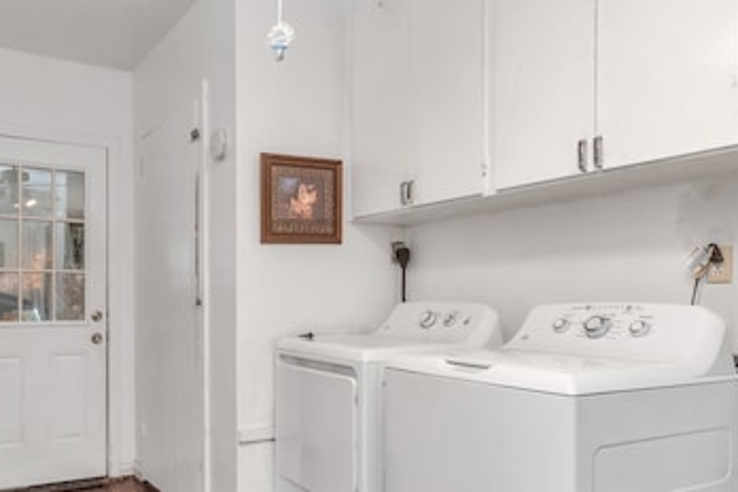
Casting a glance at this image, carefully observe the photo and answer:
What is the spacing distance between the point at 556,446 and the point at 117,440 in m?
2.93

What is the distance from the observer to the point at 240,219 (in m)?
2.61

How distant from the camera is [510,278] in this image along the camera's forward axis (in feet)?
8.56

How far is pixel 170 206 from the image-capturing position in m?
3.18

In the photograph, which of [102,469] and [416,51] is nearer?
[416,51]

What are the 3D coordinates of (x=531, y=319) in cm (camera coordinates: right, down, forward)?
(54, 26, 220)

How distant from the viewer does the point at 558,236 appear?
246 centimetres

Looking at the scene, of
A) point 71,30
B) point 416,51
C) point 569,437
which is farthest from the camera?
point 71,30

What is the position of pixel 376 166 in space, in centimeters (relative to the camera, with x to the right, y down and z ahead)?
(1, -34, 276)

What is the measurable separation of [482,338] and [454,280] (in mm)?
505

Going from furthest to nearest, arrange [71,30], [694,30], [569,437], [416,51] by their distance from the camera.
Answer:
[71,30], [416,51], [694,30], [569,437]

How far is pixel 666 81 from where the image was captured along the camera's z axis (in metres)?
1.82

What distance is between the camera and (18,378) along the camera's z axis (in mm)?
3167

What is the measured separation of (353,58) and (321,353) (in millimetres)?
1433

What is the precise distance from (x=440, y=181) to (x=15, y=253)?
7.98 feet

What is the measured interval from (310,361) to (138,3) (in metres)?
1.97

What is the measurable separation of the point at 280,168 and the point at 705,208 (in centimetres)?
154

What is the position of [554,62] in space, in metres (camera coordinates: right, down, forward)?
(0.56, -0.56, 2.10)

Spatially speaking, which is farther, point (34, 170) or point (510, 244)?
point (34, 170)

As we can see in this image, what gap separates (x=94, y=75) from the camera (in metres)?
3.64

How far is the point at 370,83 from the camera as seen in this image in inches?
111

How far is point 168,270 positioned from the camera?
317 cm

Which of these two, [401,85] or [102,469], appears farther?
[102,469]
